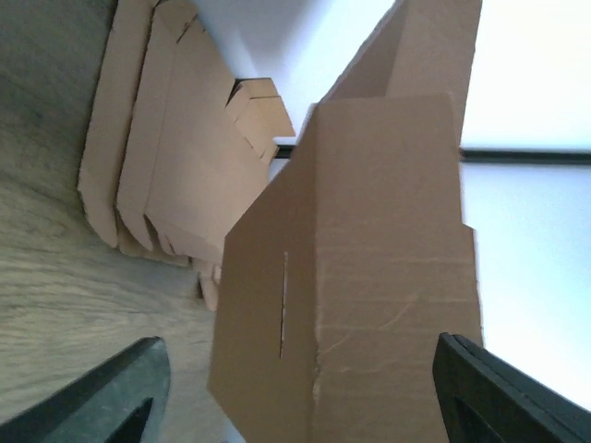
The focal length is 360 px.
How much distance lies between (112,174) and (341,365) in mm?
364

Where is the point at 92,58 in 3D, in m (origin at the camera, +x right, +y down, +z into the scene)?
(-0.211, -0.170, 0.365)

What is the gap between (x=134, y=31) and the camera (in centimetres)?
41.8

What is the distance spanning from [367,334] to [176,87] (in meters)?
0.49

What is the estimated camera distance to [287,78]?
0.68 meters

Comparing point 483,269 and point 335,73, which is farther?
point 483,269

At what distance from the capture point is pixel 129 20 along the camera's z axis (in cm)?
41.0

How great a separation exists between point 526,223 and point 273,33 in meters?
0.68

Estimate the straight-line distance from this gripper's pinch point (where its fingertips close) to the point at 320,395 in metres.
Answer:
0.04

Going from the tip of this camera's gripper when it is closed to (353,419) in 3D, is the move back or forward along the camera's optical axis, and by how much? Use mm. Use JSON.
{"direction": "forward", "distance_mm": 30}

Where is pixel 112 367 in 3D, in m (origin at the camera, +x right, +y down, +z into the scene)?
(-0.038, 0.029, 0.073)

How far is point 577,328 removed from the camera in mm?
746

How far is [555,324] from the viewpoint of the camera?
75.8 centimetres

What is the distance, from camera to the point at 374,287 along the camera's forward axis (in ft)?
0.45

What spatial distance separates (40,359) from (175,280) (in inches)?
9.30

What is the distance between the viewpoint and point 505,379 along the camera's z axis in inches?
2.59

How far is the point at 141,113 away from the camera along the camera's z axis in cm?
44.1

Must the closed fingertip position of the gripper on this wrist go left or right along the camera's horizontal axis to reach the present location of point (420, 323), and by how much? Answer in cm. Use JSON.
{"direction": "right", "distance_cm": 4.4}

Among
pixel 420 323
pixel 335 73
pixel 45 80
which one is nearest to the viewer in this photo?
pixel 420 323

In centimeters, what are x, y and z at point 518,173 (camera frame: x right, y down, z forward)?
(51.7, -12.2, 84.5)

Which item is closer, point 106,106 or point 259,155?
point 106,106

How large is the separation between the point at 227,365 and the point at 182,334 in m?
0.33

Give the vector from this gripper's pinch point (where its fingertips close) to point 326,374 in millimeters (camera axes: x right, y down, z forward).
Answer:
(9, 19, 34)

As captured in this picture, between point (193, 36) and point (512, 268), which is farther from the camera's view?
point (512, 268)

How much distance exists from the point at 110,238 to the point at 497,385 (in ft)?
1.30

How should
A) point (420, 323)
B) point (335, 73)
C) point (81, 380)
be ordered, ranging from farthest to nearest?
point (335, 73) > point (420, 323) > point (81, 380)

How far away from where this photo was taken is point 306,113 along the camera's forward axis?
0.80 m
